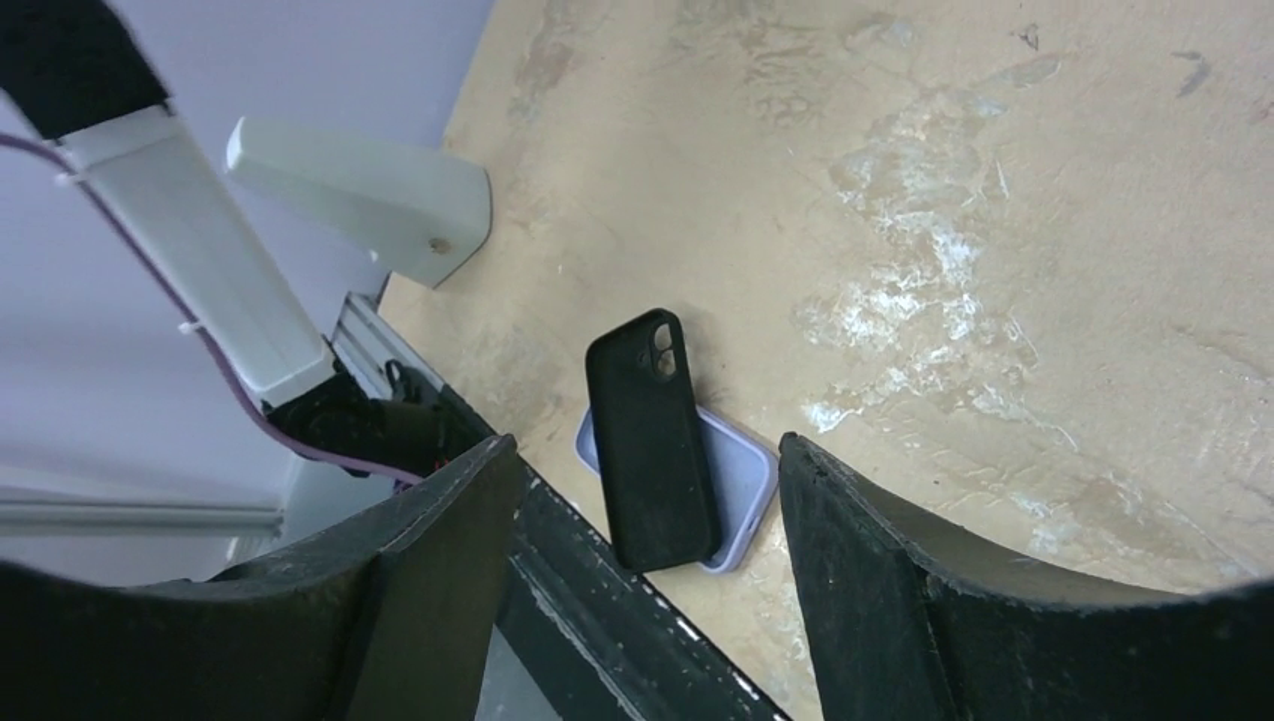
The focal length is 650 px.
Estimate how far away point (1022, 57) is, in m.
0.303
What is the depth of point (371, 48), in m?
0.682
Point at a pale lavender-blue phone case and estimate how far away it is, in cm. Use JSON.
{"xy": [741, 458], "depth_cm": 36.5}
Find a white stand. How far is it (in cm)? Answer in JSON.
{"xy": [395, 194], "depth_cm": 54.4}
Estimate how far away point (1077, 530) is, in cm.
25.6
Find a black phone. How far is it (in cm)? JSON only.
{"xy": [652, 454], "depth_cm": 39.4}
